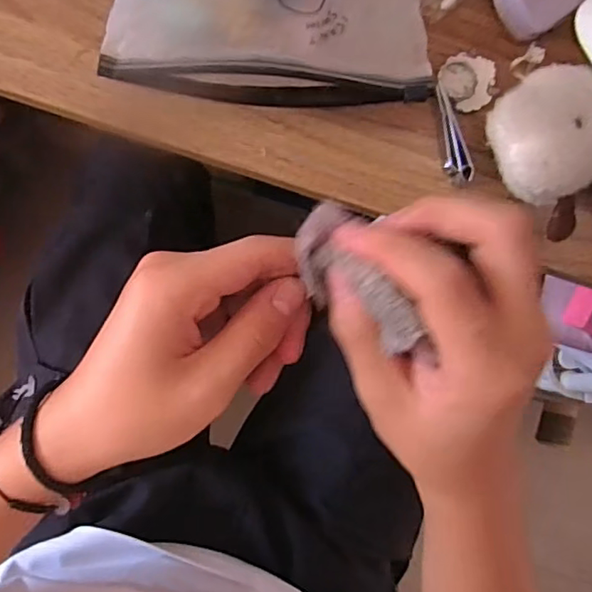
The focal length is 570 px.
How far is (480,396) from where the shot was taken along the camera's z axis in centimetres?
21.0

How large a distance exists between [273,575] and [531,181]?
0.342 m

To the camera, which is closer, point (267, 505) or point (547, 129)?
point (547, 129)

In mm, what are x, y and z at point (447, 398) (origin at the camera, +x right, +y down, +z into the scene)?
(56, 39, 216)

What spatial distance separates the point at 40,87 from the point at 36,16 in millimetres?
39

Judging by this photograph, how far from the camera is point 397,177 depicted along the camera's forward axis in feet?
1.082

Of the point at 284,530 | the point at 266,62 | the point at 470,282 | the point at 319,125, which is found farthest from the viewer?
the point at 284,530

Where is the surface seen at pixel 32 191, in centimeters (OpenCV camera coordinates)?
(-46.3, -18.2, 96.0)

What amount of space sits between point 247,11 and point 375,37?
66mm

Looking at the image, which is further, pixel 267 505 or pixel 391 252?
pixel 267 505

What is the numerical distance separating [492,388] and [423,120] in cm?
18.6

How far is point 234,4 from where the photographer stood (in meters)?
0.289

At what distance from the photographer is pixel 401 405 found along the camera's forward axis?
0.232m

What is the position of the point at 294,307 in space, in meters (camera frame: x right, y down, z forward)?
(-0.002, 0.005, 0.238)

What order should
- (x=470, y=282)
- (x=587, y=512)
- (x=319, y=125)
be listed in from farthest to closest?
(x=587, y=512) → (x=319, y=125) → (x=470, y=282)

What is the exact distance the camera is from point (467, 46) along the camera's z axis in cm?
34.1

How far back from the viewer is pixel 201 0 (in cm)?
28.7

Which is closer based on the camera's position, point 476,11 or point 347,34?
point 347,34

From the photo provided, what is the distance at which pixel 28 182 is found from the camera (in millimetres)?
954

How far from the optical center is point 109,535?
425 millimetres

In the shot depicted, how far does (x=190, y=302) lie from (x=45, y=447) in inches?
3.51

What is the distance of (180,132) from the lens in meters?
0.310

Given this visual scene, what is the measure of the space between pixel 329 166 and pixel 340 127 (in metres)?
0.023
